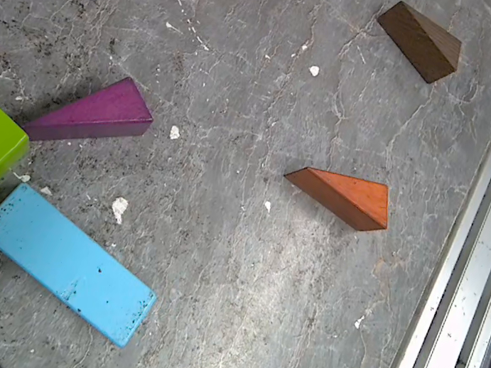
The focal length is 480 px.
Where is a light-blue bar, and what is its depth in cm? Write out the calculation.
Location: (27, 226)
Endpoints: (0, 206), (140, 322)
Size in pixels = √((140 − 0)² + (322 − 206)²) = 182 px
Physical size ≈ 8.5 cm
Depth = focal length × physical size ÷ size in pixels = 480 × 8.5 ÷ 182 = 22.4 cm
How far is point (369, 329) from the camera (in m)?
0.302
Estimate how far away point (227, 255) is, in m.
0.276
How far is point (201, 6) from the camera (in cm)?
31.0
